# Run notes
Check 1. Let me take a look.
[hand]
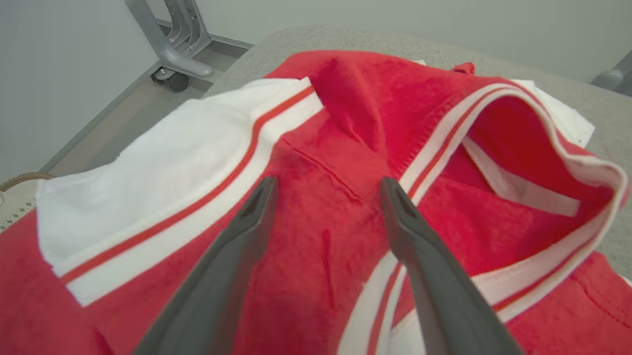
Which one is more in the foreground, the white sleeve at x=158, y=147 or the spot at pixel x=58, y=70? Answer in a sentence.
Between the white sleeve at x=158, y=147 and the spot at pixel x=58, y=70, the one that comes first in depth is the white sleeve at x=158, y=147.
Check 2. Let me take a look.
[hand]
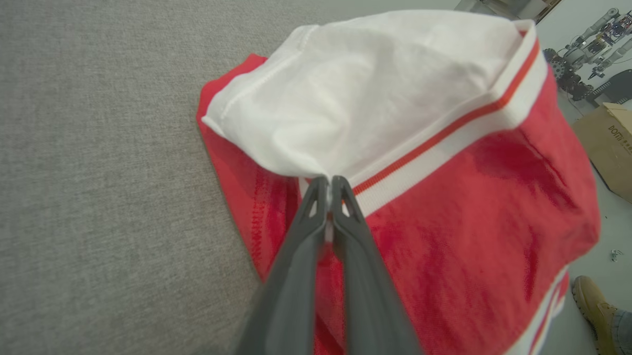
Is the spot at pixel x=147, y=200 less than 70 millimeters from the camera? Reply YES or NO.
NO
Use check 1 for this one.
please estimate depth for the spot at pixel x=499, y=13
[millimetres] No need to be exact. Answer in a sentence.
Relative to the camera, the spot at pixel x=499, y=13 sits at a depth of 436 millimeters.
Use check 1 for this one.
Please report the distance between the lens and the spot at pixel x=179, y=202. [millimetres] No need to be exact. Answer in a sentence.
The camera's distance to the spot at pixel x=179, y=202 comes out to 101 millimeters.
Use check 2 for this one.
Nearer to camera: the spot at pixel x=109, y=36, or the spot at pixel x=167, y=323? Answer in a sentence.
From the camera's viewpoint, the closer of the spot at pixel x=109, y=36 and the spot at pixel x=167, y=323 is the spot at pixel x=167, y=323.
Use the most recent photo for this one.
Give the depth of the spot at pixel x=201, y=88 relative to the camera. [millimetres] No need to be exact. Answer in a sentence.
The camera's distance to the spot at pixel x=201, y=88 comes out to 160 millimeters.
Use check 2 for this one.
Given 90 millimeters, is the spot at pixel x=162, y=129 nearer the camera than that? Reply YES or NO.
NO
